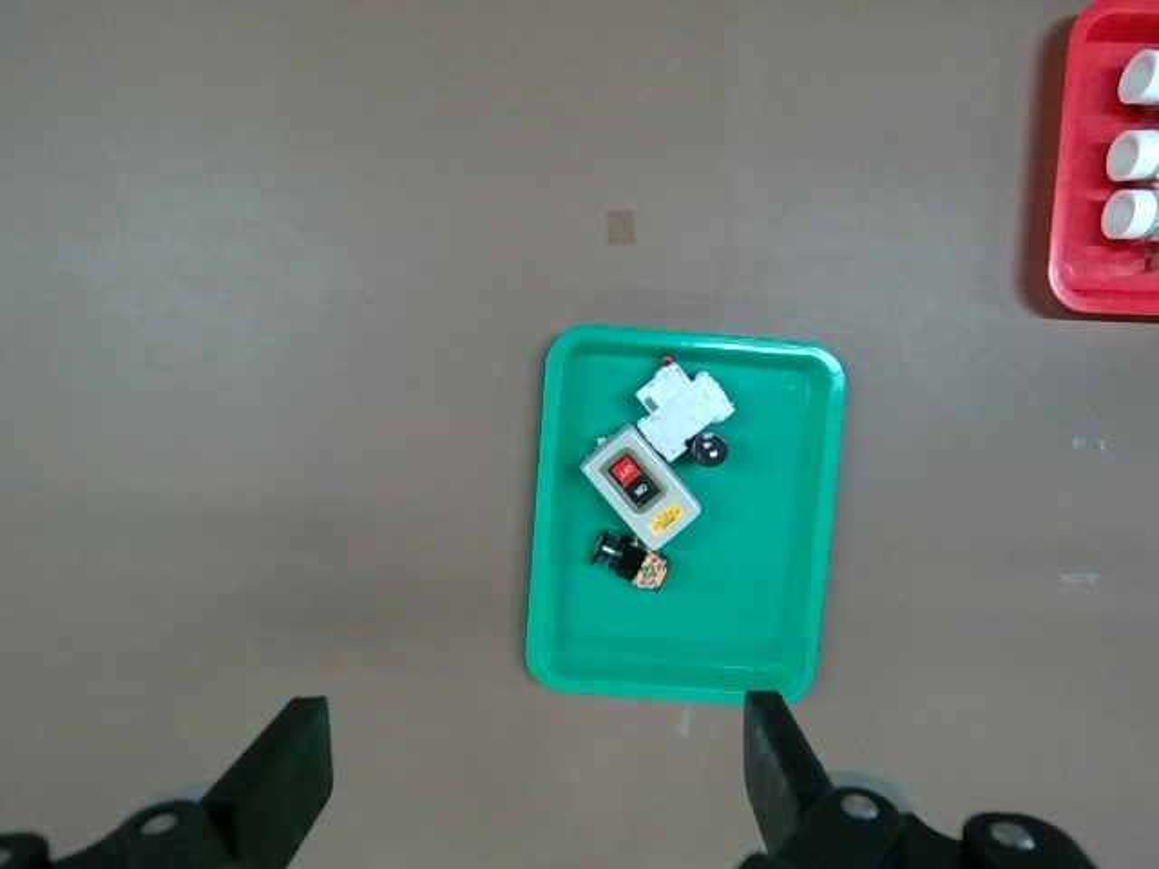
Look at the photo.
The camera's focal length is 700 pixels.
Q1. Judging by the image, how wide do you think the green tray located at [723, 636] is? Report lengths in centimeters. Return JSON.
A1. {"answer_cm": 26.5}

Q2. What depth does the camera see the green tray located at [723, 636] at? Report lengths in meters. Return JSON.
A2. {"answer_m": 0.655}

